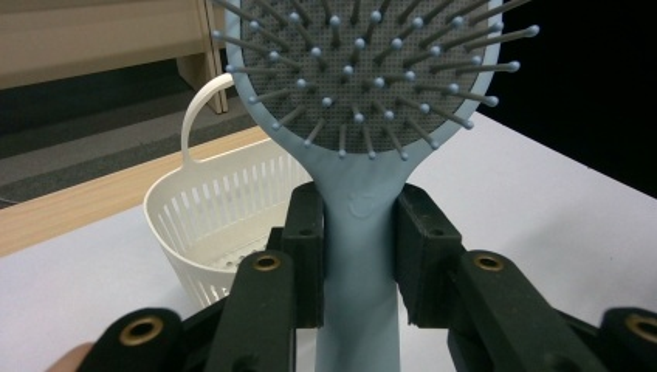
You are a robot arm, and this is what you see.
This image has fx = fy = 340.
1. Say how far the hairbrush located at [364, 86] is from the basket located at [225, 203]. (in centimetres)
Straight line: 21.7 centimetres.
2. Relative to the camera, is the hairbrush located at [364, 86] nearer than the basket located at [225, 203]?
Yes
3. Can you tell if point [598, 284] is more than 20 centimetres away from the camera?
Yes
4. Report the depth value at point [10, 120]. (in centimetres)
The camera is 160.2 centimetres from point [10, 120].
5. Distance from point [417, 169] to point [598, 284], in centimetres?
Around 20.9 centimetres.
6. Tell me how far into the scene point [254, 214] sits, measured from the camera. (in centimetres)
Approximately 29.8 centimetres.
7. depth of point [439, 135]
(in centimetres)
I'd estimate 8.1 centimetres.
